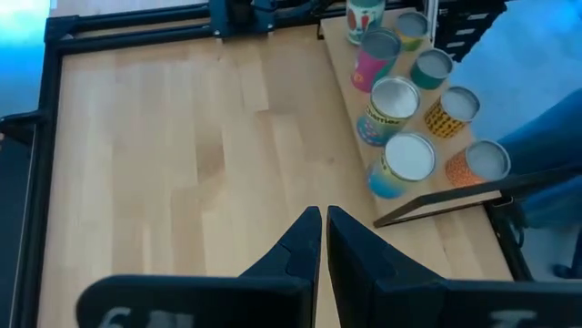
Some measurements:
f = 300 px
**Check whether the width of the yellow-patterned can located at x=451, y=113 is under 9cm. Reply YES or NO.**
YES

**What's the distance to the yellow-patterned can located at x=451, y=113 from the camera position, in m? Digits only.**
0.44

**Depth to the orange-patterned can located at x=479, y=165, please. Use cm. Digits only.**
41

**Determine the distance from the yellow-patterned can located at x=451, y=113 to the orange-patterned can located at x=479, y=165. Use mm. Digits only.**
88

